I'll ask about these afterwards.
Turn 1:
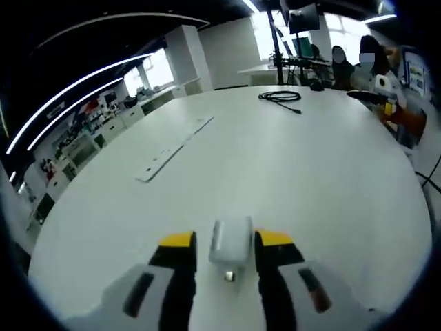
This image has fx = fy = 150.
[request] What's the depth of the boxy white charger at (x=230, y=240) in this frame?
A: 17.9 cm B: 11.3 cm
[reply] B
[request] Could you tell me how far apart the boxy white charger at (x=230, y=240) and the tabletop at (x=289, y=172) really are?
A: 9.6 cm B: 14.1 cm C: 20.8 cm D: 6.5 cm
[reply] B
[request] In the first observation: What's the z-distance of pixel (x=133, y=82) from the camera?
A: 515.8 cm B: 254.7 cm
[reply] A
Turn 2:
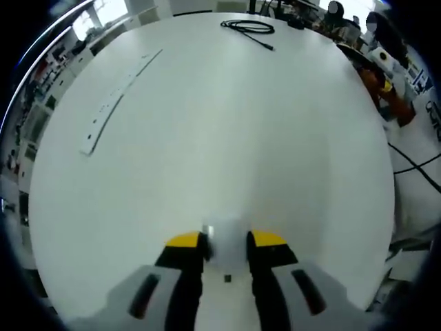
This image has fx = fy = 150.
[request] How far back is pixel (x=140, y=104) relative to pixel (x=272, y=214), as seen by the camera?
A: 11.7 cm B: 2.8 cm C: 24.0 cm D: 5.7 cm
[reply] D
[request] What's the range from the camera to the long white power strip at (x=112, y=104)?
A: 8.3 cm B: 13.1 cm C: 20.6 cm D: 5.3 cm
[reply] C
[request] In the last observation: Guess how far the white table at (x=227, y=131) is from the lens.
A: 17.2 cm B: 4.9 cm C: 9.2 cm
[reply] A
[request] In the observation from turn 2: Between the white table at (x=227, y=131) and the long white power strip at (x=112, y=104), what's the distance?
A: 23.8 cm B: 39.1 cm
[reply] A
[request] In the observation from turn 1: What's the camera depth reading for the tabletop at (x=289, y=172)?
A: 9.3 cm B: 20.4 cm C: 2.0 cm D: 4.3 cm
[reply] B
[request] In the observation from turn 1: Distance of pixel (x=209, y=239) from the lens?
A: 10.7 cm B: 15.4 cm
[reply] B
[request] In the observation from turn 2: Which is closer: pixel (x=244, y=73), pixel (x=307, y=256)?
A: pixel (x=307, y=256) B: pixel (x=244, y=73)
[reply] A
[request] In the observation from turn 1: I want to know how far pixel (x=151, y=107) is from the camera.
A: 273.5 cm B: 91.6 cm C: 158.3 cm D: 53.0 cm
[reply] A
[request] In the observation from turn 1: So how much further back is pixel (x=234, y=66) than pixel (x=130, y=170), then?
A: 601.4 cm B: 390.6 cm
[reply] B
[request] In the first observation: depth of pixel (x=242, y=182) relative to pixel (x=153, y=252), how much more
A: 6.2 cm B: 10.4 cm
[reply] A
